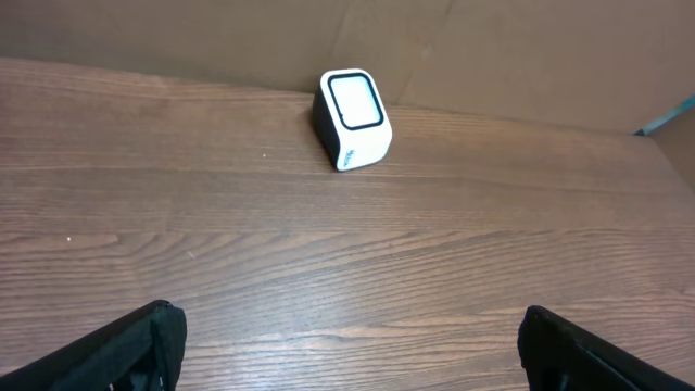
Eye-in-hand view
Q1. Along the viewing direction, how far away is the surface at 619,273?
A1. The range from the camera to the surface at 619,273 is 59.7 cm.

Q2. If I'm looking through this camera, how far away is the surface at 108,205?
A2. The surface at 108,205 has a depth from the camera of 39.4 cm.

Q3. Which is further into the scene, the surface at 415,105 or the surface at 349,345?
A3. Of the pair the surface at 415,105 and the surface at 349,345, the one farther out is the surface at 415,105.

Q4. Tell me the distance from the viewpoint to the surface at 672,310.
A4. Relative to the camera, the surface at 672,310 sits at a depth of 58.9 cm.

